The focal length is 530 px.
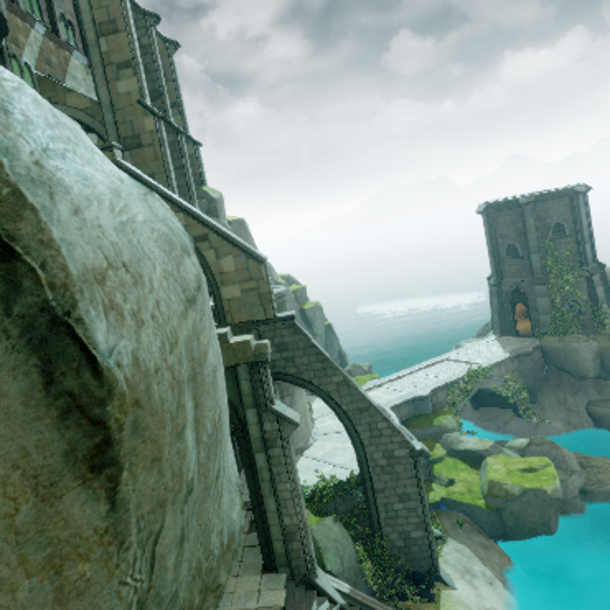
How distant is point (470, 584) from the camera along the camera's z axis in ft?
75.3

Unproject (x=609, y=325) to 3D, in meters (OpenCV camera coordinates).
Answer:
(19.94, 1.17, 39.18)

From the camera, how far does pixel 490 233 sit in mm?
40680

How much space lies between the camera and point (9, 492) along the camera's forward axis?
1.12 m

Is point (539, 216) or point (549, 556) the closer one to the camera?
point (549, 556)

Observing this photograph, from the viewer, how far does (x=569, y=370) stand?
122 feet

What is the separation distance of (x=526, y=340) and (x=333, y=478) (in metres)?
22.2

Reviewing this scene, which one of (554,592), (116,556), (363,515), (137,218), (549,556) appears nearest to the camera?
(116,556)

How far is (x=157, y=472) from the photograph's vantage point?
1.46 meters

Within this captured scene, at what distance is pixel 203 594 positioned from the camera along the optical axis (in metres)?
1.98

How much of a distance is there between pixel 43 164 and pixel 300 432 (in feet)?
87.7

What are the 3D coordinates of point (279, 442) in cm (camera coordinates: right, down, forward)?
(-96, 433, 1715)

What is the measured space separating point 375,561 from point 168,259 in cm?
2286

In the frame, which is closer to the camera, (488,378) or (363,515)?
(363,515)

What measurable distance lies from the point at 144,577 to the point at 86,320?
71cm

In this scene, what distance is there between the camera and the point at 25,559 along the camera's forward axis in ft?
3.67

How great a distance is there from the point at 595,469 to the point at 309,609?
19.1m

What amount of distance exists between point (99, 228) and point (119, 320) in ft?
1.00

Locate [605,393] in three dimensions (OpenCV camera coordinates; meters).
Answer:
(18.66, 5.41, 37.32)

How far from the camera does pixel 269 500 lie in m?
17.4

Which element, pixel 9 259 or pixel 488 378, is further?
pixel 488 378

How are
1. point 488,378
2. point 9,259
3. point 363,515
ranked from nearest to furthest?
1. point 9,259
2. point 363,515
3. point 488,378

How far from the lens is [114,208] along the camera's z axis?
1.62 m
